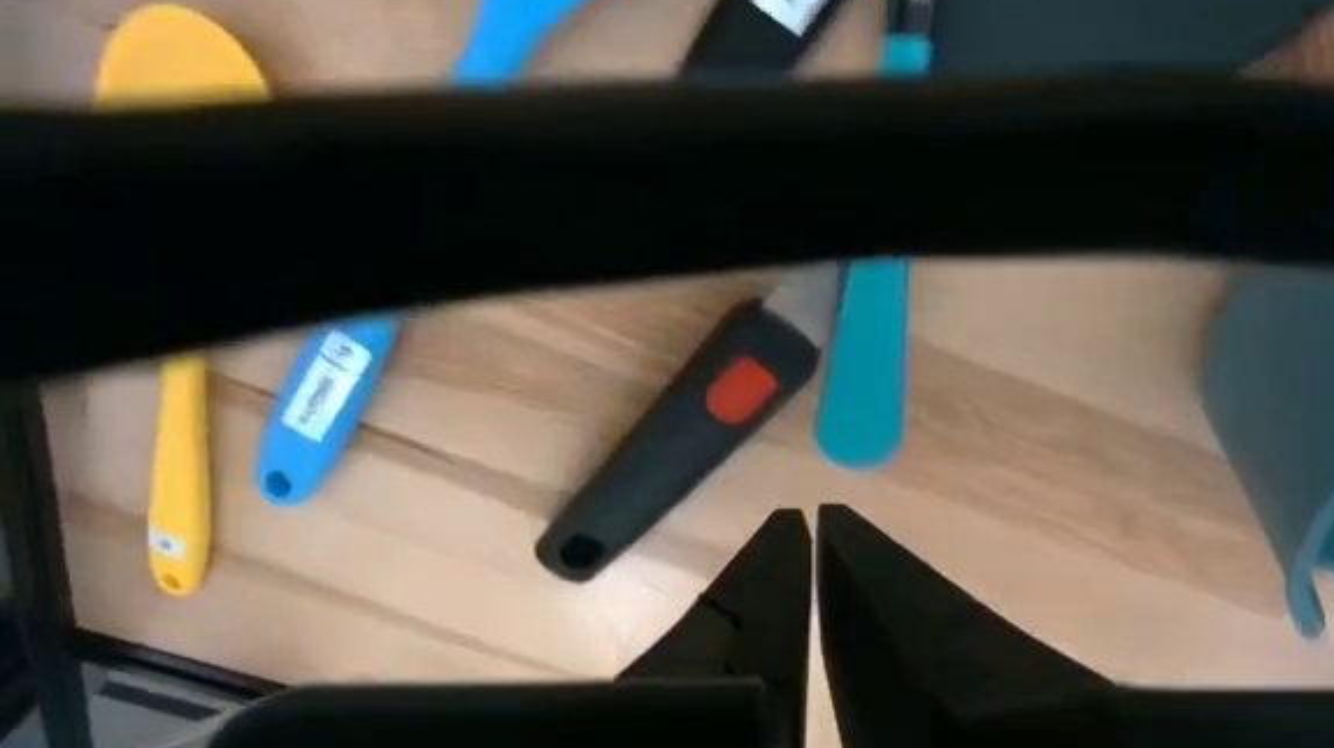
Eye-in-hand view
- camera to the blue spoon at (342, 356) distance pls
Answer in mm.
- 210 millimeters
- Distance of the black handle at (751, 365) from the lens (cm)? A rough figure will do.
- 19 centimeters
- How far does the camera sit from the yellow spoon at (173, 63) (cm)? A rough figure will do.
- 17 centimeters
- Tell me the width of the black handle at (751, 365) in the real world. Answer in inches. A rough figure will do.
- 1 inch
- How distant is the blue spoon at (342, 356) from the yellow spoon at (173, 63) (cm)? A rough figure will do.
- 8 centimeters
